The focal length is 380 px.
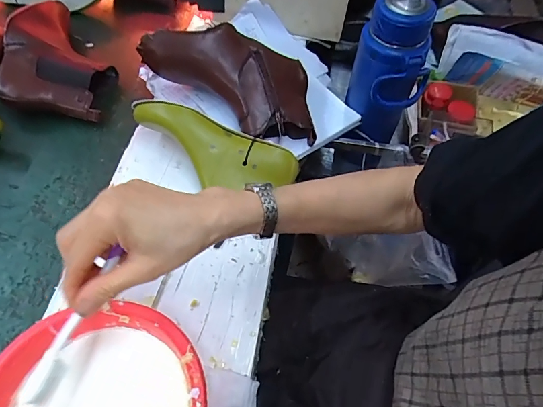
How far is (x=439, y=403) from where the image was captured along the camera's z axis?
0.899 ft

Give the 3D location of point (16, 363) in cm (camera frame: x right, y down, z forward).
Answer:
(-23.1, 14.5, 34.2)

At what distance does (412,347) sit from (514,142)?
183mm

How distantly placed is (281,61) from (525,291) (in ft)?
1.577

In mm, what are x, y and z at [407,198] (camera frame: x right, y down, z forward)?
(135, -5, 375)

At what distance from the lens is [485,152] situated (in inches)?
11.48

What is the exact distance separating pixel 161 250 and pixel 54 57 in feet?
1.699

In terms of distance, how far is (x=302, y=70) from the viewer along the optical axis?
2.024 ft

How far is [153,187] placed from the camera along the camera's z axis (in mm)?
318

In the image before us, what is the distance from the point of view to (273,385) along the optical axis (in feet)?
1.664

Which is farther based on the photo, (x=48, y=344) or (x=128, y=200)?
(x=48, y=344)

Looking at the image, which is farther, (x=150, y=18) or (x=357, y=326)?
(x=150, y=18)

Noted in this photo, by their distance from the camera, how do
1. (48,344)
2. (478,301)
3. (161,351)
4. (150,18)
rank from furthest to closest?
(150,18), (161,351), (48,344), (478,301)

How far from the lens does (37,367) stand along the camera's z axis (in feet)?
1.178

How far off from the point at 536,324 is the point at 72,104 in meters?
0.649

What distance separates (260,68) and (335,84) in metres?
0.328

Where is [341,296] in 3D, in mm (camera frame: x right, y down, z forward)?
(102, 135, 546)

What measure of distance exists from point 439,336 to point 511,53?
0.604 m

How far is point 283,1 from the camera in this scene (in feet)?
2.237

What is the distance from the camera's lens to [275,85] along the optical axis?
22.05 inches

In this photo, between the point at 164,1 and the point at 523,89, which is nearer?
the point at 523,89

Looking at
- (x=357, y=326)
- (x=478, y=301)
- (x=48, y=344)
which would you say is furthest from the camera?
(x=357, y=326)

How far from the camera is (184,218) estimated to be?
289 mm
